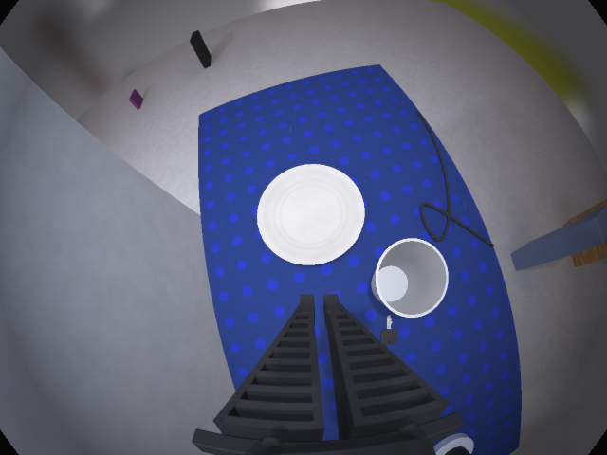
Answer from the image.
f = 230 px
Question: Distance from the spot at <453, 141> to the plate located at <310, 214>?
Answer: It comes to 170.5 centimeters.

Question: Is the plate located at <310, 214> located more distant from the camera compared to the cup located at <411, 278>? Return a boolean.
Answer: true

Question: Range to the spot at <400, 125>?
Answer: Roughly 41.0 centimeters.

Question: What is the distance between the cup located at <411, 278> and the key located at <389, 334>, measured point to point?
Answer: About 9.0 centimeters apart.

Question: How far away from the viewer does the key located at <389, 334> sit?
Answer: 29.7 centimeters.

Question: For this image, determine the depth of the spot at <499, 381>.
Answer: Maybe 23.0 centimeters.

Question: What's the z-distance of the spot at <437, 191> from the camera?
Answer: The camera is 35.6 centimeters from the spot at <437, 191>.

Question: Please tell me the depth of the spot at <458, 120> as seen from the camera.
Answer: It's roughly 148.1 centimeters from the lens.

